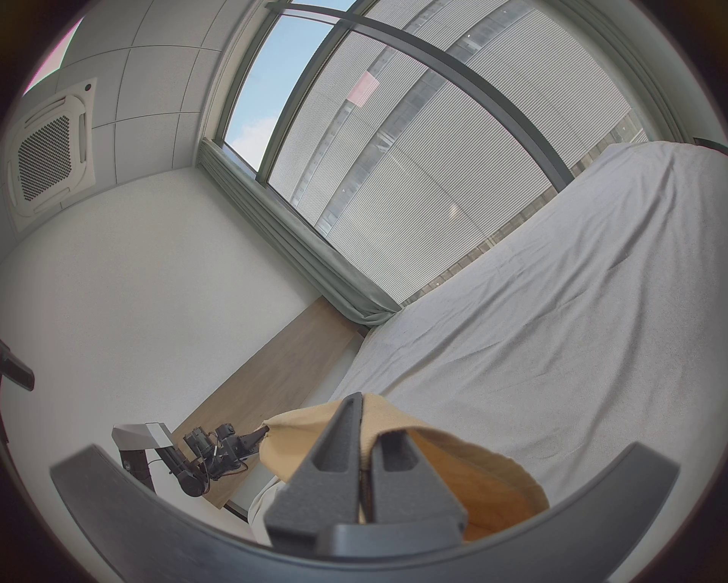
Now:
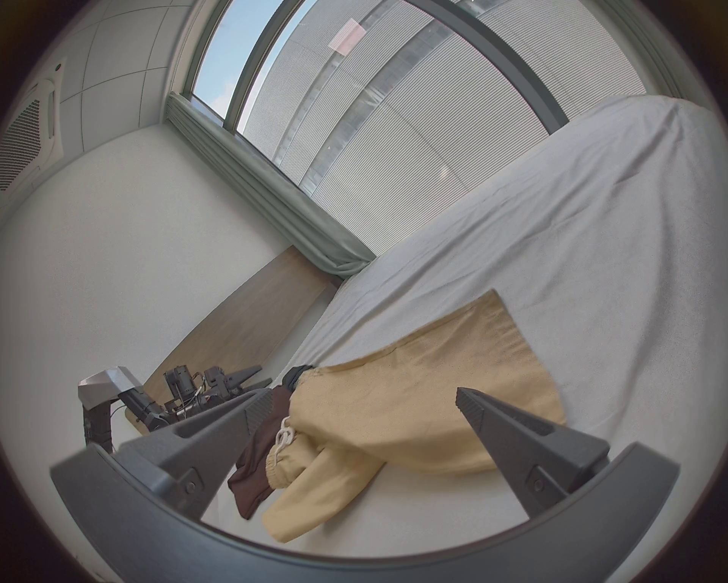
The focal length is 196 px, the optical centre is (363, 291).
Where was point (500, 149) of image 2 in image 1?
[512, 208]
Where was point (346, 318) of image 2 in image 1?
[382, 371]
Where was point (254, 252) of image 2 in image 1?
[286, 301]
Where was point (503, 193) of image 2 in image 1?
[518, 262]
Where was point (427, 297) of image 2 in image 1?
[460, 361]
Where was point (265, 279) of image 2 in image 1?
[299, 329]
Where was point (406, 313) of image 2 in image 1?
[443, 374]
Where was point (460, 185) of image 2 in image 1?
[477, 242]
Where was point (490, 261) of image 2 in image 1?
[510, 335]
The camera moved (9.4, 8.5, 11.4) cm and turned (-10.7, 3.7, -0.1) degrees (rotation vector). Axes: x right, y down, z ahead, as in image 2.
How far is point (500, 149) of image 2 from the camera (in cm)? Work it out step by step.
Match in image 1: (512, 208)
Lens distortion: too large to triangulate
Estimated depth ≈ 71.4 cm
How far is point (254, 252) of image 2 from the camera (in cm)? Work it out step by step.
Match in image 1: (286, 301)
Lens distortion: too large to triangulate
Estimated depth ≈ 119.7 cm
